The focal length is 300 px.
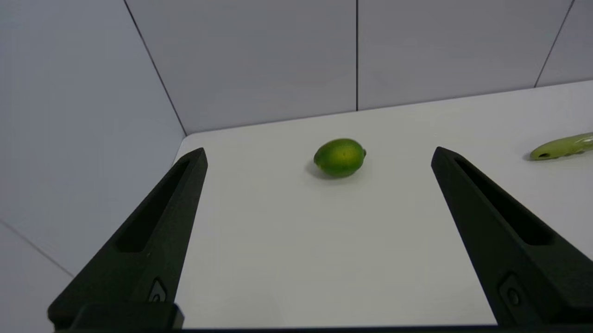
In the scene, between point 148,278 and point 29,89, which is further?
point 29,89

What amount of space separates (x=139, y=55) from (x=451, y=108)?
25.24 inches

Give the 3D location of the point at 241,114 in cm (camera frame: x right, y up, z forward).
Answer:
(-13.6, 12.9, 68.0)

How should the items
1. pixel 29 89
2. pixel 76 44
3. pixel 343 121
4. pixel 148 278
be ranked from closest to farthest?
pixel 148 278 → pixel 29 89 → pixel 76 44 → pixel 343 121

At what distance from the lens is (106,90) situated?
445 mm

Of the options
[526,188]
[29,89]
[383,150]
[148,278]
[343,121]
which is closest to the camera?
[148,278]

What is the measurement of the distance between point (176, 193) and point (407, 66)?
0.64m

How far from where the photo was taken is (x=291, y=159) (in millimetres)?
596

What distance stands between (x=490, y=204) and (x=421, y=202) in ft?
1.35

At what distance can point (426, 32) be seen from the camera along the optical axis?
0.58 meters

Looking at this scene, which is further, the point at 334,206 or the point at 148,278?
the point at 334,206

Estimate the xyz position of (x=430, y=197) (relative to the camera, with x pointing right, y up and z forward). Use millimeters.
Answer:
(208, -43, 479)

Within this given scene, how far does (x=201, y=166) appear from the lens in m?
0.12

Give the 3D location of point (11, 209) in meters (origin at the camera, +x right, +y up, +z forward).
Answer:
(-0.283, -0.038, 0.290)

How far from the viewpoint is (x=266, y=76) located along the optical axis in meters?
0.62

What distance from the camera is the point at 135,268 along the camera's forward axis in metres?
0.07

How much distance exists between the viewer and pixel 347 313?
36.0 centimetres

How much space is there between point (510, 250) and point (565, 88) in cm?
82.0

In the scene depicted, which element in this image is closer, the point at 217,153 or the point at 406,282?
the point at 406,282

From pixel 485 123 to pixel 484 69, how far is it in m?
0.13

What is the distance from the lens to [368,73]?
2.072 ft

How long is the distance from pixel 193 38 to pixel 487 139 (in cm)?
58.8

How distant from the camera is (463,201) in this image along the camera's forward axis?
0.10 metres
